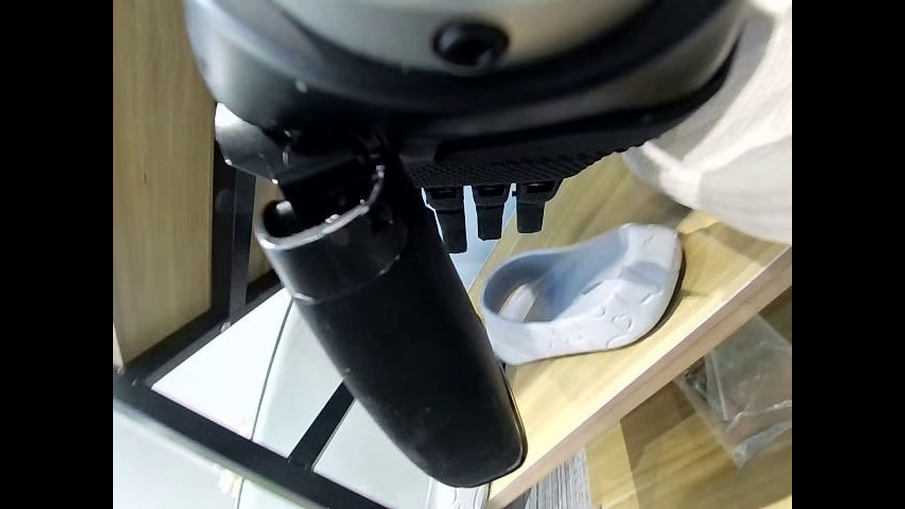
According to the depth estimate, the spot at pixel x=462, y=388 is 0.070 m from the camera.
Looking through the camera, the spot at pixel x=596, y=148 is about 0.061 m away.
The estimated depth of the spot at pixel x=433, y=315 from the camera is 0.061 m.
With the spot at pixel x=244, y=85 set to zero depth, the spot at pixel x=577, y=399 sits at 0.157 m.
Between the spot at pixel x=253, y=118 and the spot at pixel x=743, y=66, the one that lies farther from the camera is the spot at pixel x=743, y=66.
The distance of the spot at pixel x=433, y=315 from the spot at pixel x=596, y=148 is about 0.044 m.
